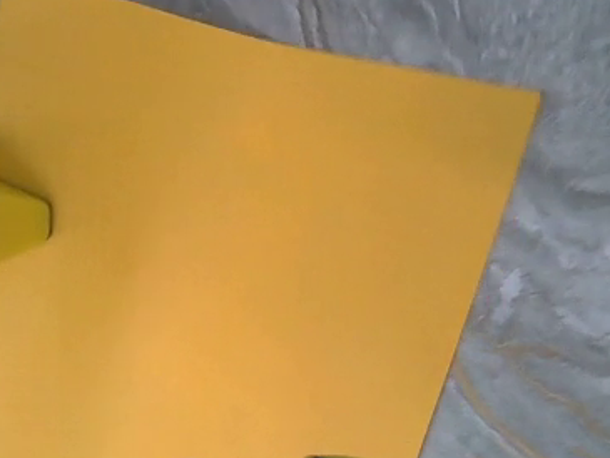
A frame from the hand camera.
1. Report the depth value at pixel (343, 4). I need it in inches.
8.9
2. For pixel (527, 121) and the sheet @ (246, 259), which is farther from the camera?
sheet @ (246, 259)
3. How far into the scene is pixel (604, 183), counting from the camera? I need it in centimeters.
18.6
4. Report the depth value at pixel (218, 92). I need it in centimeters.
24.0
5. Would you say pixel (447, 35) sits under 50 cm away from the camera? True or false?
True.
